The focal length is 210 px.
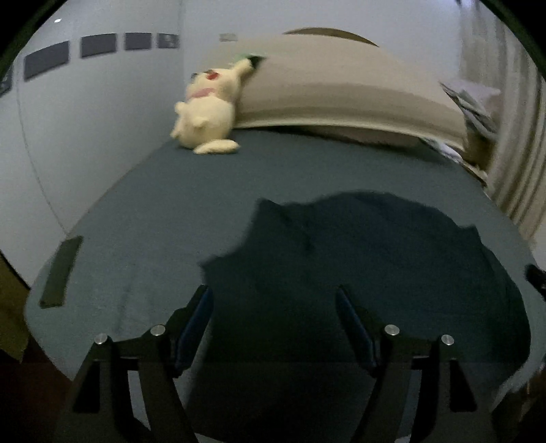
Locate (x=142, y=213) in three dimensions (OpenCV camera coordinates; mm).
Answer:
(-227, -36, 312)

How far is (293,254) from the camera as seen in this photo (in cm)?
24.1

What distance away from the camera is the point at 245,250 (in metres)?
0.260

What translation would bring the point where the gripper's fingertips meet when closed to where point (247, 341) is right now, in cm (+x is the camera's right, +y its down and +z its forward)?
(-2.4, 6.4, 4.6)

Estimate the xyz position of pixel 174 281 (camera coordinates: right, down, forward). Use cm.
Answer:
(-11.9, 5.7, 22.7)

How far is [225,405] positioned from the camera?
13.2cm

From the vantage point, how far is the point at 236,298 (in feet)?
0.690

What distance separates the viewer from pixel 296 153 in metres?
0.517

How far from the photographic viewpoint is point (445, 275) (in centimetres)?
19.3

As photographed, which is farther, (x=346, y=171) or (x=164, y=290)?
(x=346, y=171)

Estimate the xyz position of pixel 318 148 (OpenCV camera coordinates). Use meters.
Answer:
(0.131, -0.253, 0.566)

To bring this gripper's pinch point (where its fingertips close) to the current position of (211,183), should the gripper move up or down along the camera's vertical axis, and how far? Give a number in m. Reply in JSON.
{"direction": "up", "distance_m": 0.134}

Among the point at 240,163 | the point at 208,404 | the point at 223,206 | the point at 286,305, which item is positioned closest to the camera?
the point at 208,404

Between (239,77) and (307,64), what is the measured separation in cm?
22.7

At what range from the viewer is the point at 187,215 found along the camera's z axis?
314 millimetres

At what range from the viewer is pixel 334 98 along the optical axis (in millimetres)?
556

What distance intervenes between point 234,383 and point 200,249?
0.172 m

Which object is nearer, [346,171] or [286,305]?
[286,305]

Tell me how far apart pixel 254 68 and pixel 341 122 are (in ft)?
1.121

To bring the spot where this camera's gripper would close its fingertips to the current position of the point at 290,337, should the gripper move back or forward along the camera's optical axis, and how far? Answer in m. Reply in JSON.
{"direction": "forward", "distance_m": 0.045}

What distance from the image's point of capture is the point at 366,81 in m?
0.504

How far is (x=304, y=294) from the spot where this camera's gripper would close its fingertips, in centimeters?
8.3

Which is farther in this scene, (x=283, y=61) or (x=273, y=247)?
(x=283, y=61)

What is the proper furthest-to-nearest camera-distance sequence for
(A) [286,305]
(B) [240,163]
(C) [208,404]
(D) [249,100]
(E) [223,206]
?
(D) [249,100], (B) [240,163], (E) [223,206], (A) [286,305], (C) [208,404]

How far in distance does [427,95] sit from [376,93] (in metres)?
0.214

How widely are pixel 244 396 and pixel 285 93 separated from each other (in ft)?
2.434

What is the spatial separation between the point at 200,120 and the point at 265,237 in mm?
409
